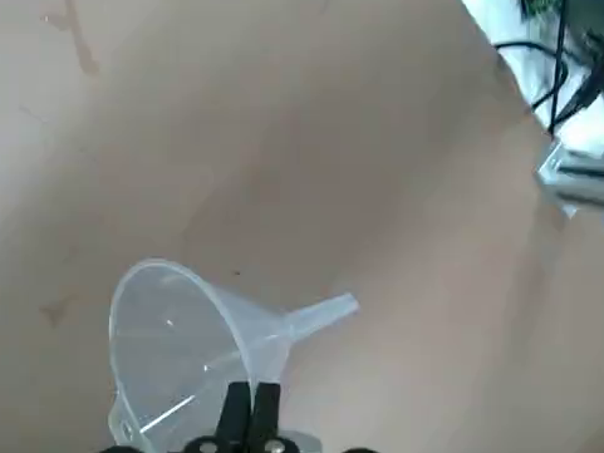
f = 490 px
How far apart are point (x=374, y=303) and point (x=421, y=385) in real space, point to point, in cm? 12.3 cm
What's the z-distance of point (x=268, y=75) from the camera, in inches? 14.6 in
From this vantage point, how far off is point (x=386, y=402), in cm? 49.7 cm
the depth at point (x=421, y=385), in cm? 51.2 cm
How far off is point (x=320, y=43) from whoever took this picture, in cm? 38.3 cm
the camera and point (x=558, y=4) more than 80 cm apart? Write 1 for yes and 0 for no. 0
